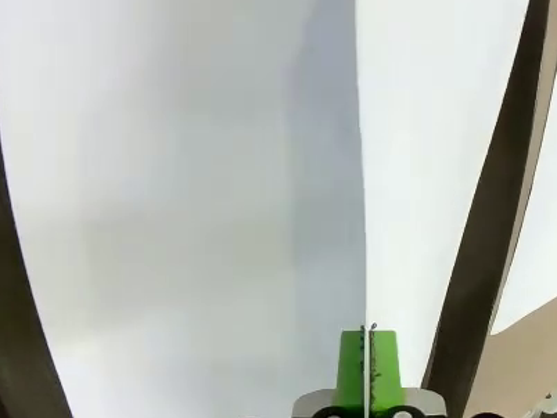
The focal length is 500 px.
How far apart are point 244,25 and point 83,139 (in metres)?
0.066

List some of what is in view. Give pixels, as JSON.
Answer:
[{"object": "held sheet", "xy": [358, 144]}]

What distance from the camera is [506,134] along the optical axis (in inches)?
9.71

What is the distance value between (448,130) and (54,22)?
0.594ft

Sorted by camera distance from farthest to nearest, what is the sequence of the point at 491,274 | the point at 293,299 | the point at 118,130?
the point at 491,274 > the point at 293,299 > the point at 118,130

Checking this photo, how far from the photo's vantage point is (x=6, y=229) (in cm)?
14.5

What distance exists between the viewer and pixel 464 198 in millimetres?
265

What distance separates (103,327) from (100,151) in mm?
67

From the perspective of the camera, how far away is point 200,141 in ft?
0.566

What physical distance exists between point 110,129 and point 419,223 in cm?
16.3

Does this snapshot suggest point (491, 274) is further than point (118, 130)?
Yes

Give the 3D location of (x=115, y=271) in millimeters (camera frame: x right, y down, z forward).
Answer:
(-59, 22, 172)

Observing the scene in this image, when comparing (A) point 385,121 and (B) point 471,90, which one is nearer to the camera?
(A) point 385,121

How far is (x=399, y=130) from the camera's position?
0.214 metres

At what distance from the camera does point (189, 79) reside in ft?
0.531

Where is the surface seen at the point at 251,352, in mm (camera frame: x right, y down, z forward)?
(-13, 66, 224)

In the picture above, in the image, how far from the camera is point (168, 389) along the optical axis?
0.205 m

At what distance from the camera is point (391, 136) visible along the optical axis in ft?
0.695
